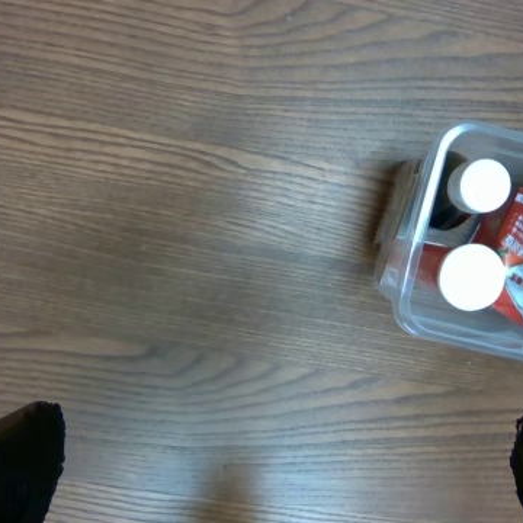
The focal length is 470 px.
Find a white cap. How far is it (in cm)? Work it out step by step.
Position in the image: (469, 276)
Edges: (438, 277), (504, 277)
Apparent size = 504 - 438 = 66 px
Real size ≈ 3.5 cm
Depth = focal length · real size / apparent size = 470 · 3.5 / 66 = 24.9 cm
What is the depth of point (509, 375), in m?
0.400
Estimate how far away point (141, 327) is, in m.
0.367
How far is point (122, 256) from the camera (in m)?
0.361
